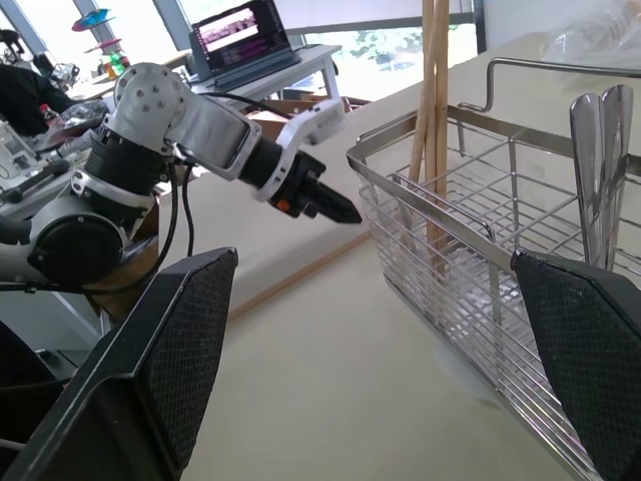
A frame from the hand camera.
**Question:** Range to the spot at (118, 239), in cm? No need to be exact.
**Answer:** roughly 32 centimeters

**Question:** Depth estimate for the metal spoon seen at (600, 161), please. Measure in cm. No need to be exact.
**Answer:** roughly 17 centimeters

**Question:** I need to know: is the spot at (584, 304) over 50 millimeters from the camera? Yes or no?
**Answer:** yes

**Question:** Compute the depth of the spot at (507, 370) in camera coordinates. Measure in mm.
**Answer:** roughly 215 millimeters

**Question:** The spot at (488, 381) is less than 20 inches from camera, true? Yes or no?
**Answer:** yes

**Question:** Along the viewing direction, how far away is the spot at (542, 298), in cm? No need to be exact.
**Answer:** roughly 9 centimeters

